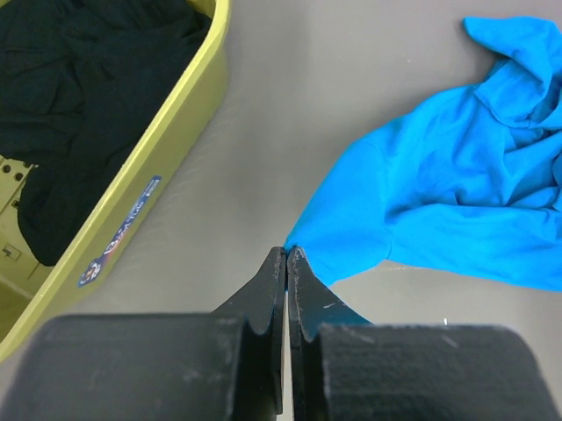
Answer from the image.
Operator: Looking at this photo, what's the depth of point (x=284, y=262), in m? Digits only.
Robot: 0.125
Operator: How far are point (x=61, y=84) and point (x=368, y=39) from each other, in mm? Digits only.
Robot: 343
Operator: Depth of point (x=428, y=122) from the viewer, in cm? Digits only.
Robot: 38.0
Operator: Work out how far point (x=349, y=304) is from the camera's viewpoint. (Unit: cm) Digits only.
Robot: 41.0
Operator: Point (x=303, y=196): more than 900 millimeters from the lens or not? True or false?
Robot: False
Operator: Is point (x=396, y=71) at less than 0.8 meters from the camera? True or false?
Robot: True
